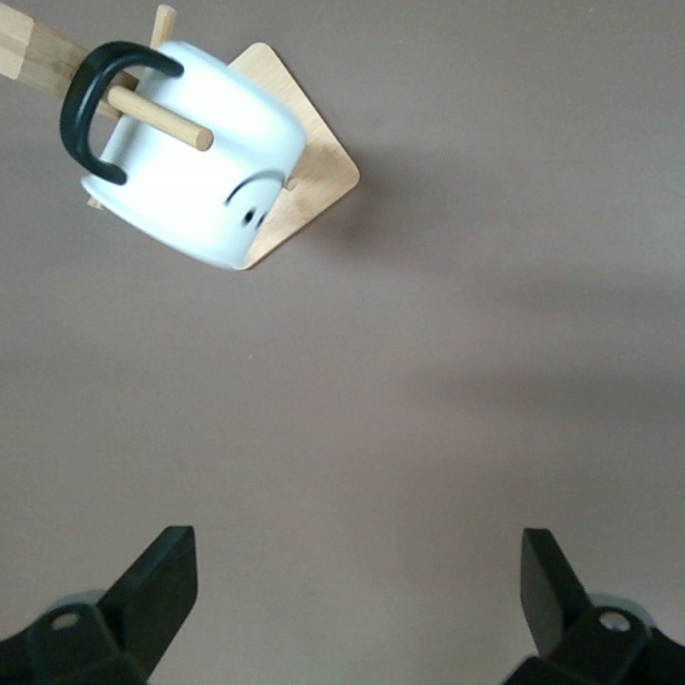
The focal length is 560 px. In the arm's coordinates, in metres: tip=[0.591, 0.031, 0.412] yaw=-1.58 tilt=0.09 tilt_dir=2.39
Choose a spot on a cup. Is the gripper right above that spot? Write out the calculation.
Cup: at (197, 157)
Where the gripper would land: (408, 347)
Error right in the picture: about -0.086 m
Error up in the picture: about 0.136 m
Picture right, in the arm's axes = (cos(yaw), sin(yaw)) = (cos(-1.58), sin(-1.58)) = (-0.009, -1.000)
Picture up, in the arm's axes = (-sin(yaw), cos(yaw)) = (1.000, -0.009)
Move = error right * picture right + error up * picture up = -0.086 * (-0.009, -1.000) + 0.136 * (1.000, -0.009) = (0.137, 0.085) m
New position = tip + move = (0.591, 0.031) + (0.137, 0.085) = (0.728, 0.116) m
Length of the move = sqrt(0.137^2 + 0.085^2) = 0.161 m
Lined up (within 0.02 m)? 0.161 >= 0.02, so no
